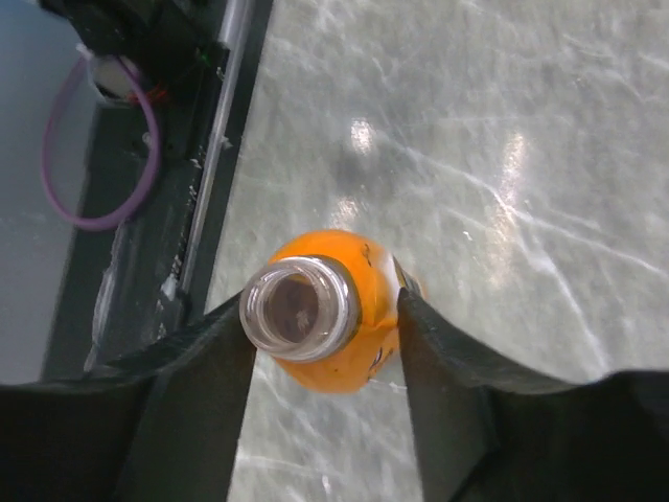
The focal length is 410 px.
> Of the two, point (106, 234) and point (283, 331), which one is farther back? Tell me briefly.
Point (106, 234) is the farther one.
> Less than 80 centimeters between the lens and point (54, 335)?
Yep.
> Find the distance between point (187, 362) and the camera. Tell me briefly.
The depth is 8.4 centimeters.
> Could you tell me how far apart point (106, 234) and point (54, 335) really are? Tell me briefly.
About 10.7 centimeters, straight-line.
> What depth would a depth sensor at the camera report for point (184, 229)? Tell me briefly.
It's 37.1 centimeters away.
